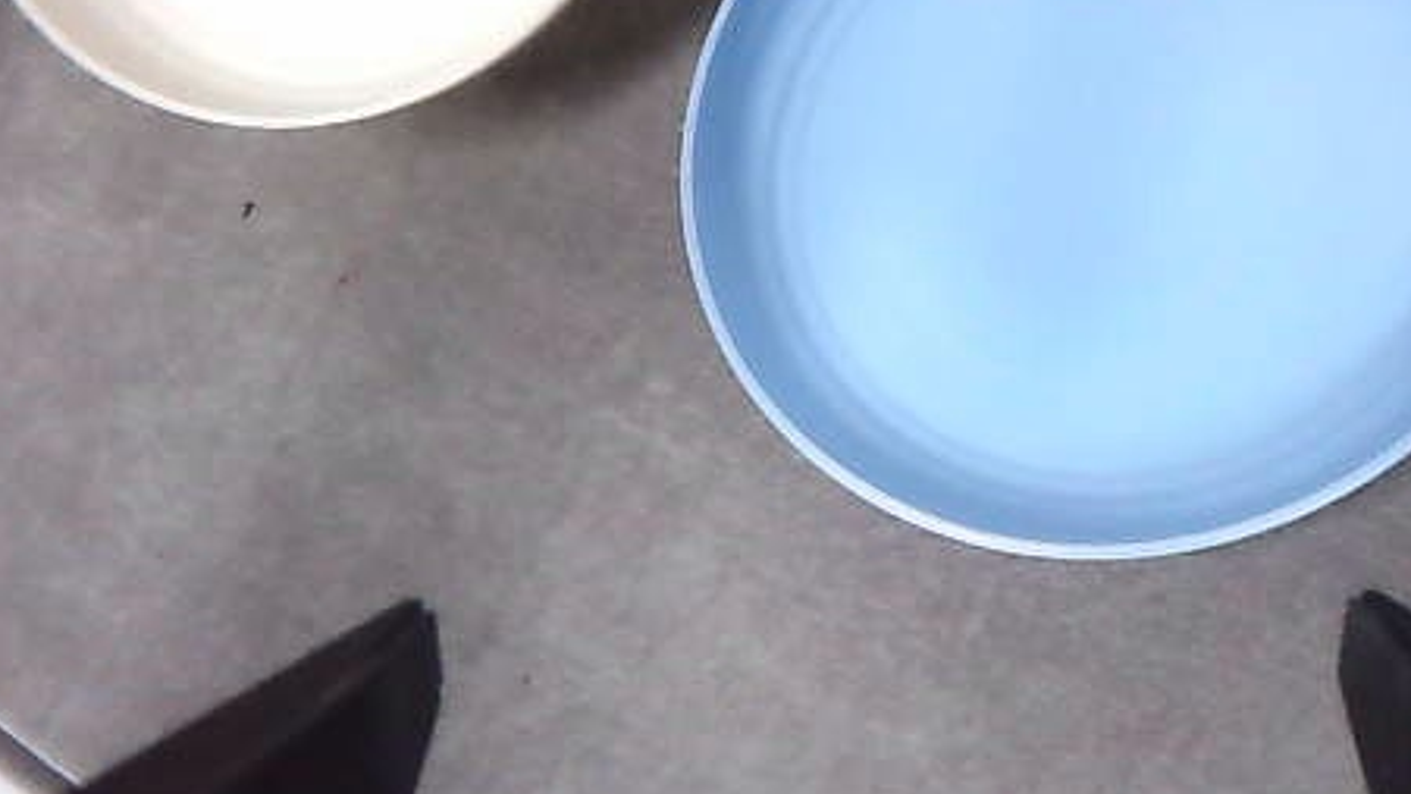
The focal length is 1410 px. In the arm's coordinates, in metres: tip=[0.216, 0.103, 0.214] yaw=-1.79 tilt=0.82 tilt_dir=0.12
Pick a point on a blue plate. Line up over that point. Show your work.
Blue plate: at (1139, 117)
Where the gripper would land: (1198, 786)
Offset right in the picture ~ -0.001 m
Offset up in the picture ~ 0.149 m
Picture right, in the arm's axes = (cos(yaw), sin(yaw)) = (cos(-1.79), sin(-1.79)) = (-0.217, -0.976)
Picture up, in the arm's axes = (-sin(yaw), cos(yaw)) = (0.976, -0.217)
Move = offset right * picture right + offset up * picture up = -0.001 * (-0.217, -0.976) + 0.149 * (0.976, -0.217) = (0.146, -0.031) m
Goal = tip + move = (0.216, 0.103) + (0.146, -0.031) = (0.362, 0.072) m
Length of the move = sqrt(0.146**2 + (-0.031)**2) = 0.149 m
Lined up before moving (within 0.02 m)? 0.149 >= 0.02, so no
